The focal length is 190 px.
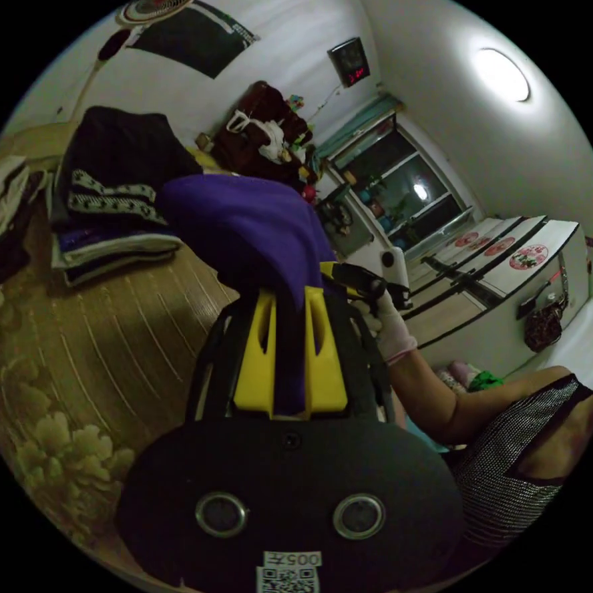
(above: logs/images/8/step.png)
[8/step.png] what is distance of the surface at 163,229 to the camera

30.4 centimeters

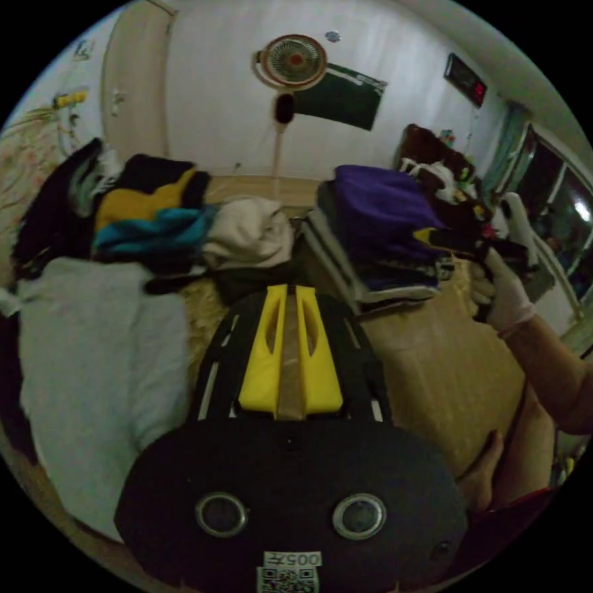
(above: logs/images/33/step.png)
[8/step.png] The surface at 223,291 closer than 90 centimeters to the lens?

yes

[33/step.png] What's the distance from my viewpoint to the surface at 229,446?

4.3 centimeters

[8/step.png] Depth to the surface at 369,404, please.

6.2 centimeters

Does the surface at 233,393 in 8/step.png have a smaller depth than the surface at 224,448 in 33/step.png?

no

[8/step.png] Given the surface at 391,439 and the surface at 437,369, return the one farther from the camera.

the surface at 437,369

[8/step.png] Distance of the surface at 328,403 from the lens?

6.3 centimeters

